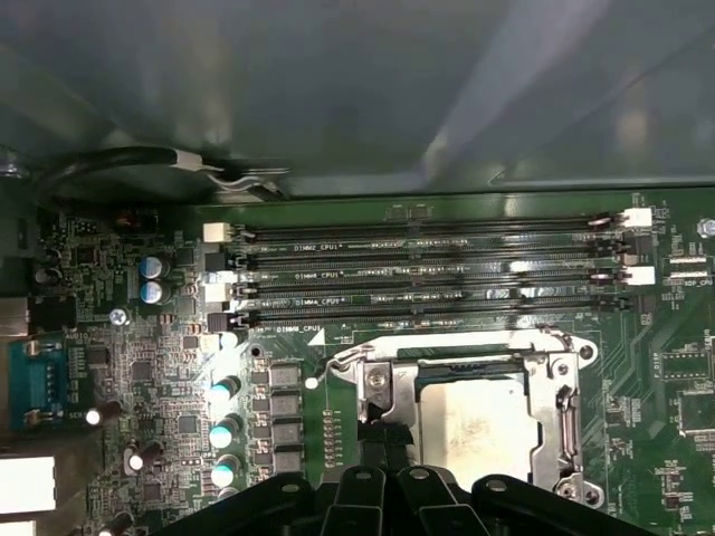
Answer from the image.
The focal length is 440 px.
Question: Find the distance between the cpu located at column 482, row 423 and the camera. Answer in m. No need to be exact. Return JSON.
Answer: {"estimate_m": 0.16}

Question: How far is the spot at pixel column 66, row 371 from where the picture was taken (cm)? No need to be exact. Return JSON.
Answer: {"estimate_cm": 16}

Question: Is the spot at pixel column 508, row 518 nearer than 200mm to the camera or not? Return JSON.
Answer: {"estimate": true}

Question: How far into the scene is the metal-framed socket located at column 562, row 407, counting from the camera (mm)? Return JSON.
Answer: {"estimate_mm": 166}

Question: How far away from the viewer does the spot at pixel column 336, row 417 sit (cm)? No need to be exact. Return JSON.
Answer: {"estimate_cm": 17}

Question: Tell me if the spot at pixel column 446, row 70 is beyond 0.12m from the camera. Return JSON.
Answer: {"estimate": false}

